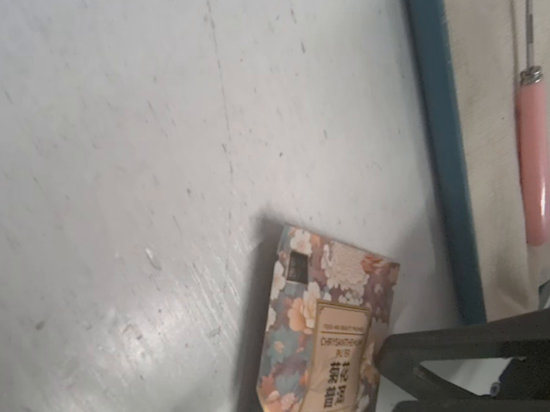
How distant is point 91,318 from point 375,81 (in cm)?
12.8

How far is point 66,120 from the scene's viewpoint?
0.286 ft

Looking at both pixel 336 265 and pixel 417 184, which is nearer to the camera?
pixel 336 265

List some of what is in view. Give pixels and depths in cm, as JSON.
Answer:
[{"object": "black tea bag", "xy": [313, 364], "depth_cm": 13.9}]

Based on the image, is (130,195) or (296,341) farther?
(296,341)

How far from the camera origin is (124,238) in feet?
0.314

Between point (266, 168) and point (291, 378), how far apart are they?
0.061 m

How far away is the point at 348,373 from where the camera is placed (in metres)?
0.155

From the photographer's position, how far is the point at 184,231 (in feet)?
0.354

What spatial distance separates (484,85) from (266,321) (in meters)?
0.141

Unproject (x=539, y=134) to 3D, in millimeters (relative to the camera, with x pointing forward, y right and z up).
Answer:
(247, 129, 30)

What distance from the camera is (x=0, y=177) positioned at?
3.04 inches

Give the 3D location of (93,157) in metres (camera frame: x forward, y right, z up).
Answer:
(0.091, -0.039, 0.009)

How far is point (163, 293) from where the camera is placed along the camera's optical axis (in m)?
0.103

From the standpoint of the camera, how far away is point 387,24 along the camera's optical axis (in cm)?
17.5

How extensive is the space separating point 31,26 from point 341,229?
0.109m

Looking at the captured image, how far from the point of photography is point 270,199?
0.130m

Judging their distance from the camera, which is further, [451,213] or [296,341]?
[451,213]
